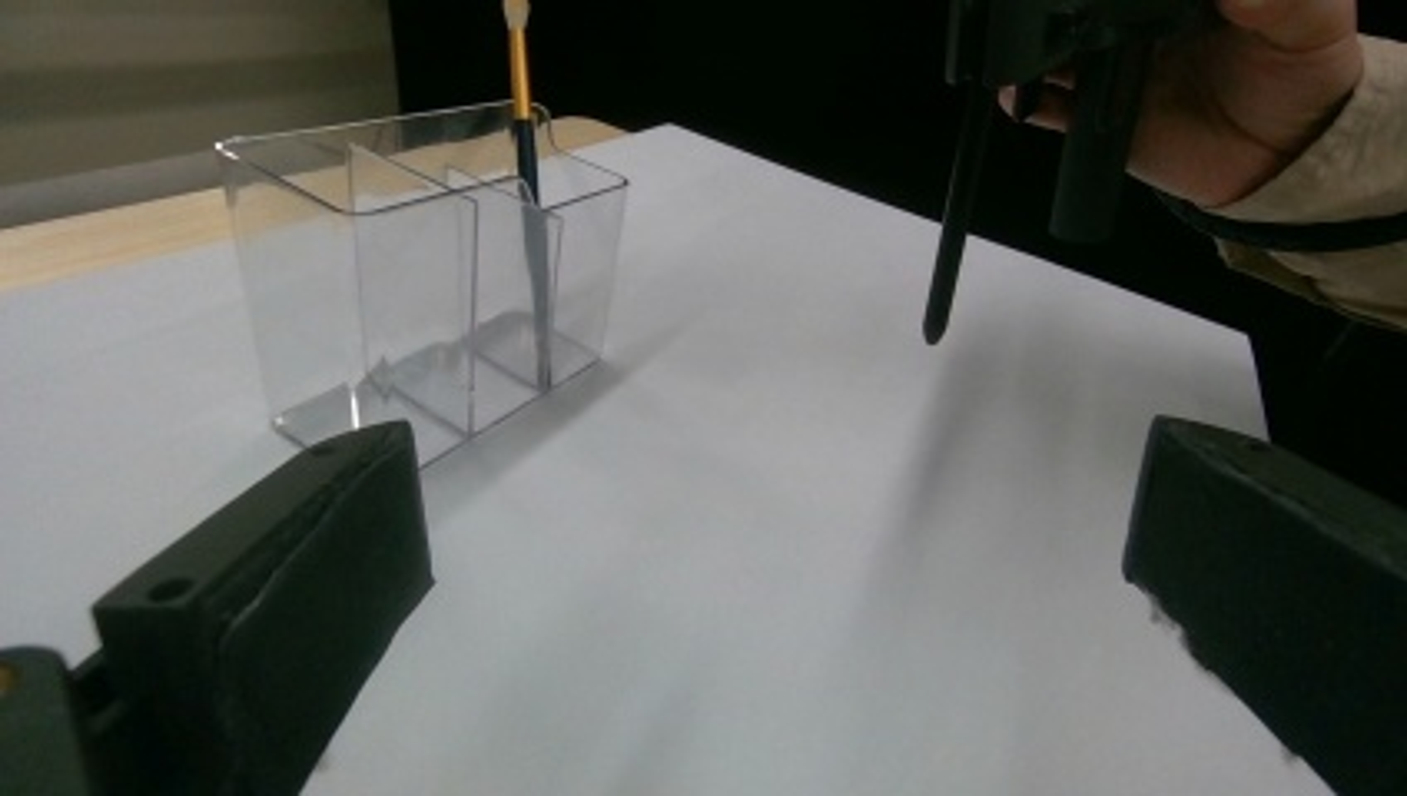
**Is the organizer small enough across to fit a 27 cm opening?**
yes

